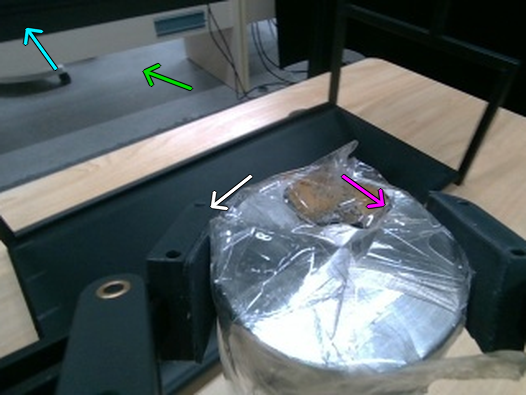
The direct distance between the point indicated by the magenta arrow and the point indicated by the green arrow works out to 244.3 cm.
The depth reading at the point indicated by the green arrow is 227.8 cm.
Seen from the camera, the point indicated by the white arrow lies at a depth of 9.7 cm.
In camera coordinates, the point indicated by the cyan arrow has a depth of 21.0 cm.
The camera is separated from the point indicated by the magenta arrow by 9.1 cm.
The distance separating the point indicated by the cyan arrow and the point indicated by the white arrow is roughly 19.0 cm.
